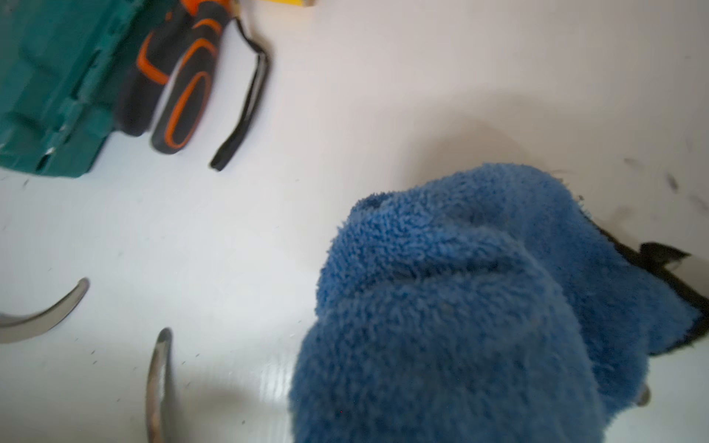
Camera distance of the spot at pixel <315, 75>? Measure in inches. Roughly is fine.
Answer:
7 inches
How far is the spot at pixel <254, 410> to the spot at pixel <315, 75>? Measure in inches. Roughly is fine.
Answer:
8 inches
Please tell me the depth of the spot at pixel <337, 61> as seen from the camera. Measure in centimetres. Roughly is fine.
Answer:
17 centimetres
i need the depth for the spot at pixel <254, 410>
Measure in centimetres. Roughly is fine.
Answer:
16 centimetres
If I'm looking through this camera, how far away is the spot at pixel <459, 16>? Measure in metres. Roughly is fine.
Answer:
0.15 metres
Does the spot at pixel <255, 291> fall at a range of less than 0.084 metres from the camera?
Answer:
nope
